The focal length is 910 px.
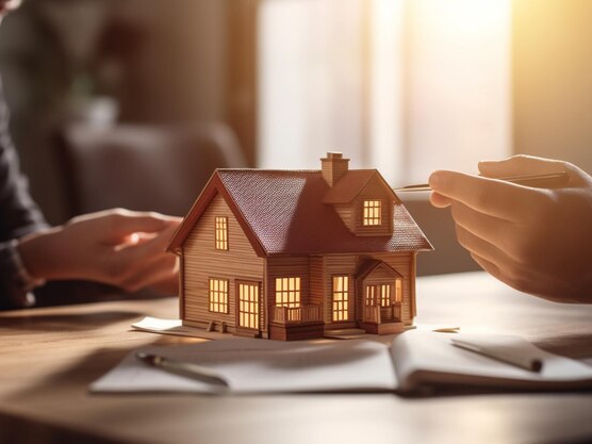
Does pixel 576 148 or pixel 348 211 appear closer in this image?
pixel 348 211

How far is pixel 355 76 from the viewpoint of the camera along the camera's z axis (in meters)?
3.81

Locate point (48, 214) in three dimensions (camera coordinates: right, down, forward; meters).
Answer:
(-1.31, -0.04, 4.80)

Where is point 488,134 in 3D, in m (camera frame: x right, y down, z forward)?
(0.68, -0.31, 3.20)

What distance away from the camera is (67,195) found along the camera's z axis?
234 cm

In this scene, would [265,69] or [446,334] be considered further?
[265,69]

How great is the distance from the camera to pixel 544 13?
2.11 meters

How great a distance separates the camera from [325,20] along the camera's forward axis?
12.9ft

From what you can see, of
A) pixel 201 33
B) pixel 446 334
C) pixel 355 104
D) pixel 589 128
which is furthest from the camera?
pixel 201 33

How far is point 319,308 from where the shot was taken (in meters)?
1.01

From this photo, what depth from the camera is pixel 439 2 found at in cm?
343

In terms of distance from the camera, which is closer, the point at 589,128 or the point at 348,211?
the point at 348,211

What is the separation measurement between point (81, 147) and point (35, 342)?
132 cm

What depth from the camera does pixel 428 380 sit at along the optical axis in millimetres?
759

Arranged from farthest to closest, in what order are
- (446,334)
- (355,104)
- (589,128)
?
(355,104) > (589,128) > (446,334)

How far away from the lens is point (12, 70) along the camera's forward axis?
4741 millimetres

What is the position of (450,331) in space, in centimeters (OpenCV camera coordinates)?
(18, 13, 108)

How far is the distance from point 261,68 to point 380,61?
0.82 m

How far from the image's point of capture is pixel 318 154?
4019 mm

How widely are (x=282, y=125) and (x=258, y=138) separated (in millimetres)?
171

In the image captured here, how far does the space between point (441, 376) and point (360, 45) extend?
3.14m

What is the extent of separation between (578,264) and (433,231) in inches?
22.5

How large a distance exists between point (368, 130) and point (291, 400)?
3.10m
